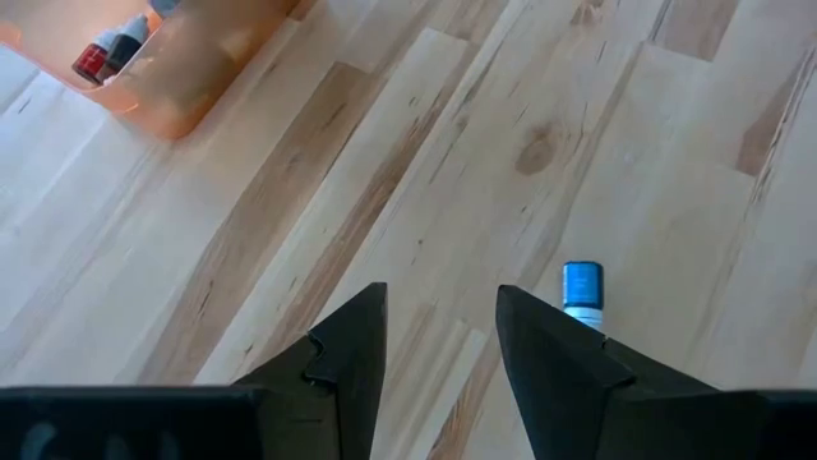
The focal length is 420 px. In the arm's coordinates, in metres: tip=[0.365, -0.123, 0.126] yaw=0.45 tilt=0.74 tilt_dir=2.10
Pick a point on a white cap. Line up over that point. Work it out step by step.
White cap: pixel (134, 30)
Spot straight below the gripper: (447, 355)
Gap right in the image: about -0.224 m
Gap up in the image: about 0.230 m
Image right, in the arm's axes = (cos(yaw), sin(yaw)) = (cos(0.45), sin(0.45)) = (0.900, 0.435)
Image up, in the arm's axes = (-sin(yaw), cos(yaw)) = (-0.435, 0.900)
Move = gap right * image right + gap up * image up = -0.224 * (0.900, 0.435) + 0.230 * (-0.435, 0.900) = (-0.302, 0.110) m
Target = tip + move = (0.365, -0.123) + (-0.302, 0.110) = (0.063, -0.013) m
Length of the move = sqrt((-0.302)^2 + 0.110^2) = 0.321 m
Lined up before moving (within 0.02 m)? 0.321 >= 0.02, so no
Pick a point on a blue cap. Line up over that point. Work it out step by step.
Blue cap: pixel (582, 289)
Spot straight below the gripper: (447, 355)
Gap right in the image: about 0.068 m
Gap up in the image: about 0.030 m
Image right, in the arm's axes = (cos(yaw), sin(yaw)) = (cos(0.45), sin(0.45)) = (0.900, 0.435)
Image up, in the arm's axes = (-sin(yaw), cos(yaw)) = (-0.435, 0.900)
Move = gap right * image right + gap up * image up = 0.068 * (0.900, 0.435) + 0.030 * (-0.435, 0.900) = (0.048, 0.057) m
Target = tip + move = (0.365, -0.123) + (0.048, 0.057) = (0.413, -0.066) m
Length of the move = sqrt(0.048^2 + 0.057^2) = 0.075 m
Lined up before moving (within 0.02 m)? 0.075 >= 0.02, so no
